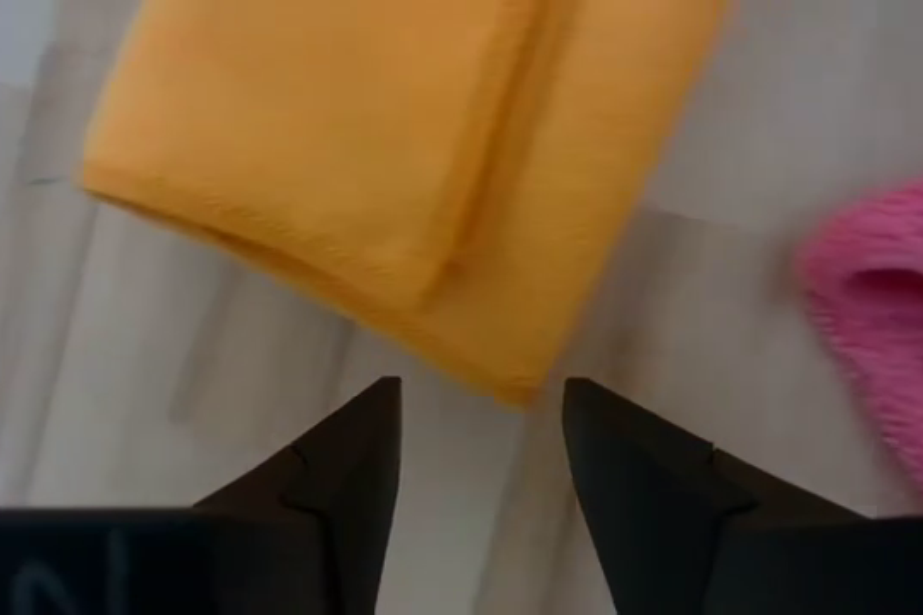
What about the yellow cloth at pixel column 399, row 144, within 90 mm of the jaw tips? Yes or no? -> Yes
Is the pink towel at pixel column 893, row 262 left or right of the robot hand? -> For the pink towel at pixel column 893, row 262, it's right.
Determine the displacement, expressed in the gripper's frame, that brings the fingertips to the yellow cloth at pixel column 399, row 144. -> You'd move 19 mm left, 49 mm up and 14 mm forward.
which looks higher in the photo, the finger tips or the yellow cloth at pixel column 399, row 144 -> The yellow cloth at pixel column 399, row 144 is higher in the photo.
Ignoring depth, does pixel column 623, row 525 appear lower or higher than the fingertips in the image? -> In the image, pixel column 623, row 525 appears lower than the fingertips.
